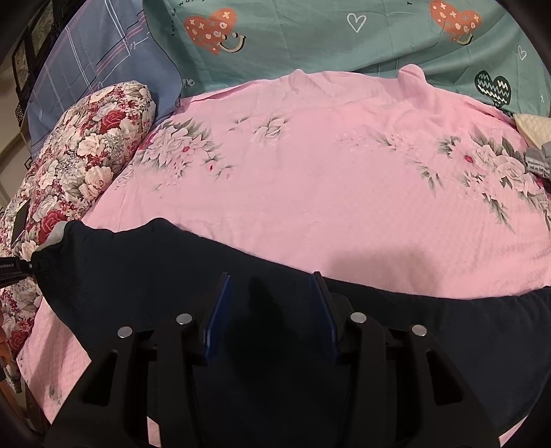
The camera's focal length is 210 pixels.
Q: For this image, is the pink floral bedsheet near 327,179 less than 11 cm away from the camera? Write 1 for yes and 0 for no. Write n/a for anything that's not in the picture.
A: 0
